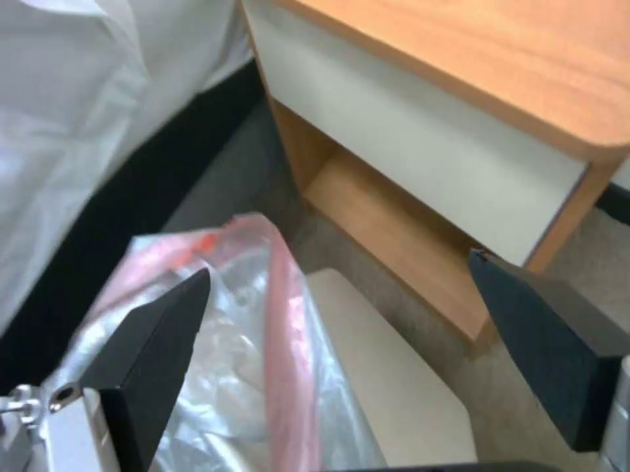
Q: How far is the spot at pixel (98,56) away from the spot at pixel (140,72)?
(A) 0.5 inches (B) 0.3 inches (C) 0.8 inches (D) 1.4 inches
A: (D)
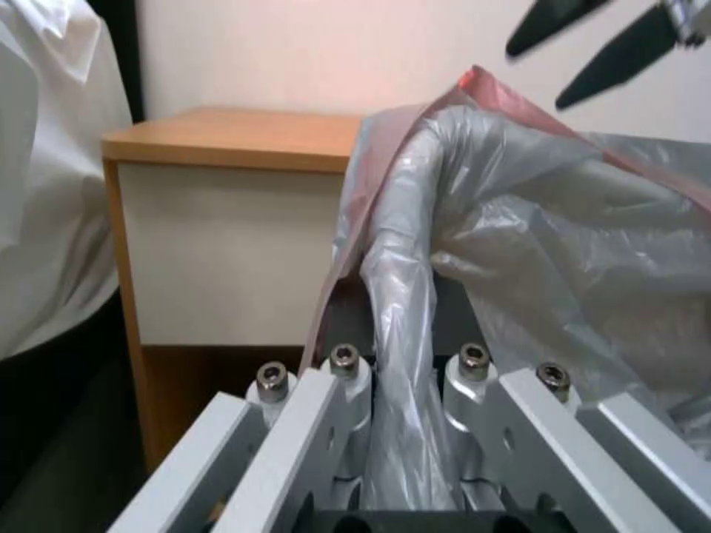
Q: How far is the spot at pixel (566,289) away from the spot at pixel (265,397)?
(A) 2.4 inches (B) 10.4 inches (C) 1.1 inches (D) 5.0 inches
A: (D)
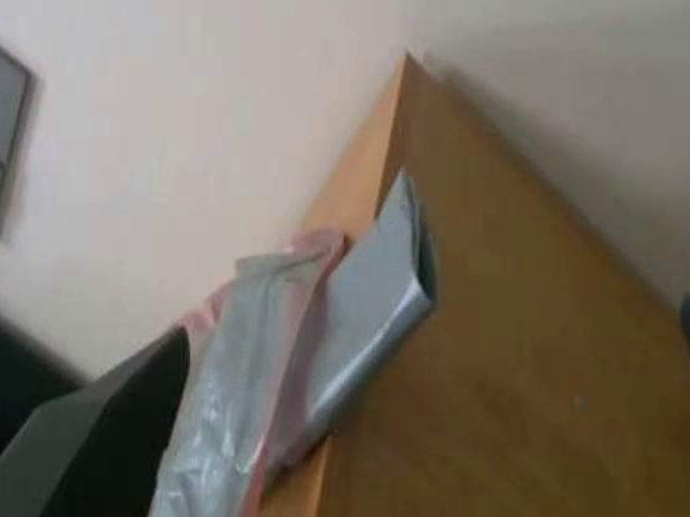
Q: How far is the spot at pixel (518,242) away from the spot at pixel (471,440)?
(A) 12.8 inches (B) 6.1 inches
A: (B)
